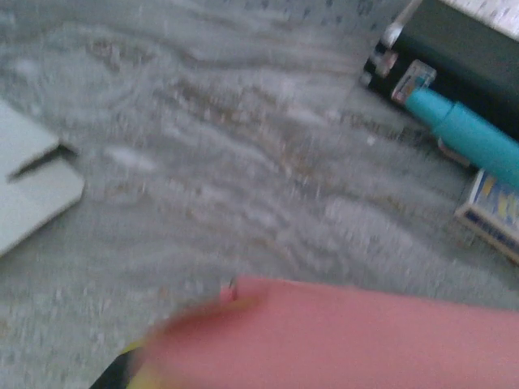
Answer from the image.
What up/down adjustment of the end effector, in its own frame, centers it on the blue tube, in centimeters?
0.6 centimetres up
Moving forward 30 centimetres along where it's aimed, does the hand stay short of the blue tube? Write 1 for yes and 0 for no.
0
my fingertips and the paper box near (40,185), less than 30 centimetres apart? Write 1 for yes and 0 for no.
1
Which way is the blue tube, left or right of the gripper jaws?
right
